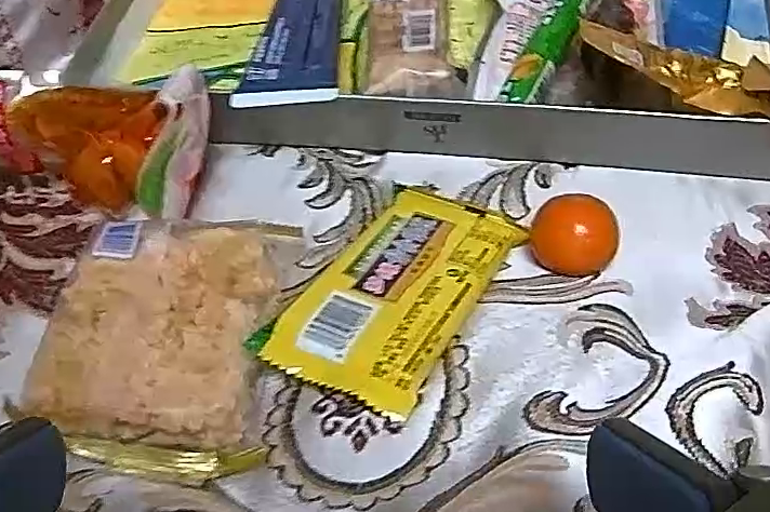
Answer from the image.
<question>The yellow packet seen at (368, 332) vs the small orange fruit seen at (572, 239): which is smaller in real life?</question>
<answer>The small orange fruit.</answer>
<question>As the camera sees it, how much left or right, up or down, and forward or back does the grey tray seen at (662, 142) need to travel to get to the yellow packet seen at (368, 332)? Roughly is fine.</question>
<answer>Left: 123 mm, down: 68 mm, back: 55 mm.</answer>
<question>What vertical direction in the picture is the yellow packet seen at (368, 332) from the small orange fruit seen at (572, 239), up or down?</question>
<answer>Down.</answer>
